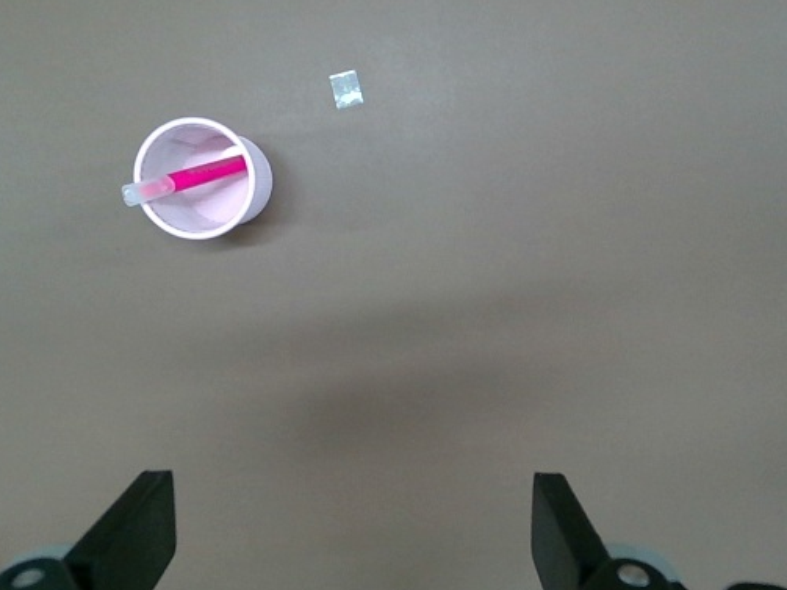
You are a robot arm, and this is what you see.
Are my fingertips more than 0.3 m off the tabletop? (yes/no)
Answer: Yes.
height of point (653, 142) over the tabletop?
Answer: About 0.000 m.
